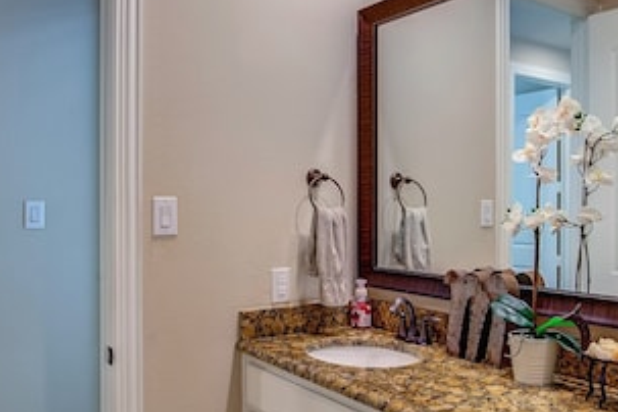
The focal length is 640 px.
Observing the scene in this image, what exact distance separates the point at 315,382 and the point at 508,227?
640mm

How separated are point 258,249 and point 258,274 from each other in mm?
79

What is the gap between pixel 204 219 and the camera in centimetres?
196

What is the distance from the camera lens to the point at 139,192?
1.83m

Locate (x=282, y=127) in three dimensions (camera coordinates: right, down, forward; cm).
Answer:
(-9, -26, 213)

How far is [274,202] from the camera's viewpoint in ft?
6.88

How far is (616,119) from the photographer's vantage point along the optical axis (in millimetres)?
1519

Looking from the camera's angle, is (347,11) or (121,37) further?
(347,11)

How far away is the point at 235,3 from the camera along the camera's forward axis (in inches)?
79.8

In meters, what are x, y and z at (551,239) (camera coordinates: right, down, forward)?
(0.63, 0.09, 1.67)

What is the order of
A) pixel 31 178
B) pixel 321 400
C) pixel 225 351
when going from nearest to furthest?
pixel 321 400
pixel 225 351
pixel 31 178

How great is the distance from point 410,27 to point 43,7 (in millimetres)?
1583

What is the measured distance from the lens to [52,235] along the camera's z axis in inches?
107

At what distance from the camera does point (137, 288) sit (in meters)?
1.83

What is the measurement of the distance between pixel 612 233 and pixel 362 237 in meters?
0.92

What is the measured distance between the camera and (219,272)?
1986 millimetres

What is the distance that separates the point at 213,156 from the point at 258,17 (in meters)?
0.48

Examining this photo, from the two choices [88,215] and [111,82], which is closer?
[111,82]

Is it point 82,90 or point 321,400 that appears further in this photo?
point 82,90

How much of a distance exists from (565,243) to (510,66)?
0.53 metres

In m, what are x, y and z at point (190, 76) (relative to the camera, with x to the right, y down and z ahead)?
(-0.36, -0.39, 1.93)

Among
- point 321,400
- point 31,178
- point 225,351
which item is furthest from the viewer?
point 31,178

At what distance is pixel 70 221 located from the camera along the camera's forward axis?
2750mm
